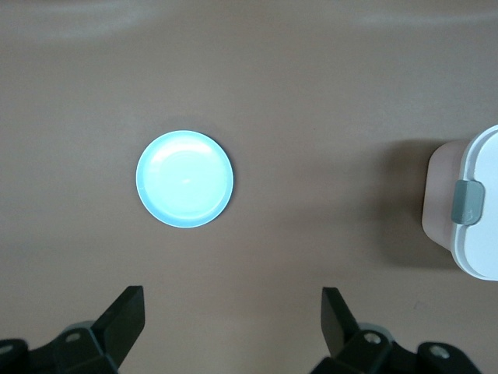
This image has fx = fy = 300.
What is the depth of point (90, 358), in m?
0.090
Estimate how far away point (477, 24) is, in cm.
55.3
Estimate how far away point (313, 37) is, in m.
0.558
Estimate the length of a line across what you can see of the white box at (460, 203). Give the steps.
Real size ≈ 19.9 cm
Opposite edges: (460, 142), (460, 266)
Size in the image = 266 − 142 = 124 px
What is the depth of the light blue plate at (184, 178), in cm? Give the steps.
Real size ≈ 18.8 cm
Opposite edges: (149, 144), (219, 214)
Size in the image = √((219 − 149)² + (214 − 144)²) = 99 px
Depth = focal length × real size / size in the image = 300 × 18.8 / 99 = 57.0 cm
